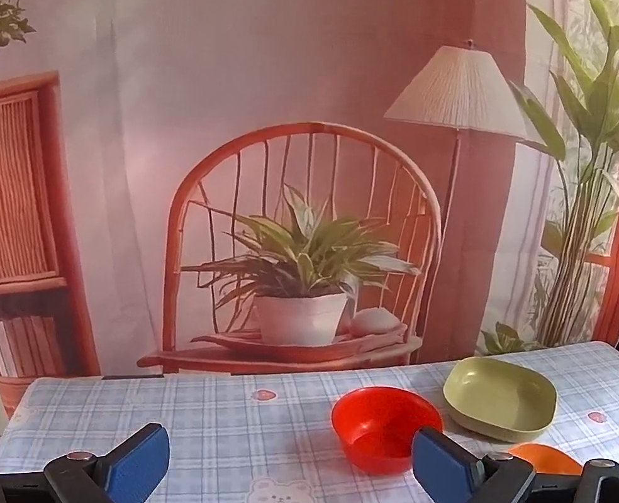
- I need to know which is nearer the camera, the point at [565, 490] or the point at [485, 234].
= point at [565, 490]
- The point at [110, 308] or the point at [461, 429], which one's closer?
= point at [461, 429]
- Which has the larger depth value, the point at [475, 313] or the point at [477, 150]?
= point at [475, 313]
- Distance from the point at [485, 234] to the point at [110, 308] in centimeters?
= 61.0
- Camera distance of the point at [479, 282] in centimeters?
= 78.6
